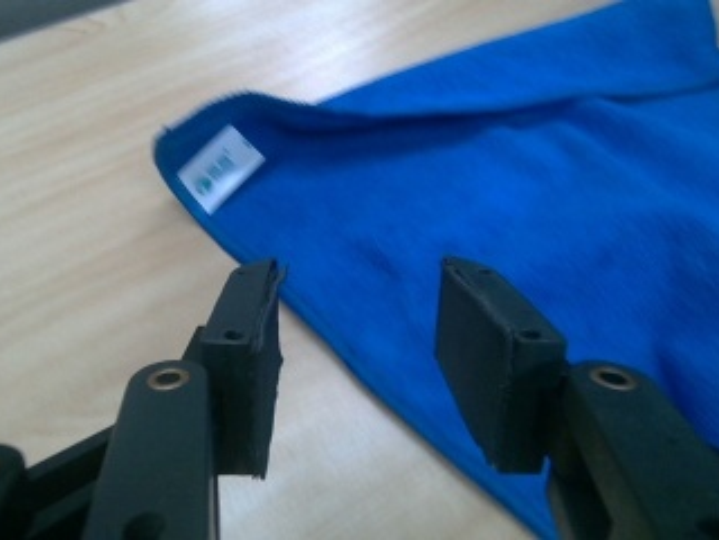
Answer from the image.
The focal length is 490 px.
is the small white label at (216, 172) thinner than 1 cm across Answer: no
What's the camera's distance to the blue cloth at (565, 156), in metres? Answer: Approximately 0.226 m.
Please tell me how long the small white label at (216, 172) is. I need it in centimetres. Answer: About 3.4 cm, I think.
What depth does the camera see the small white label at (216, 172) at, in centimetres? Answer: It's 21.4 cm away.
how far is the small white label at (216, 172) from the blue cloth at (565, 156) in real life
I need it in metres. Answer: Best guess: 0.160 m.
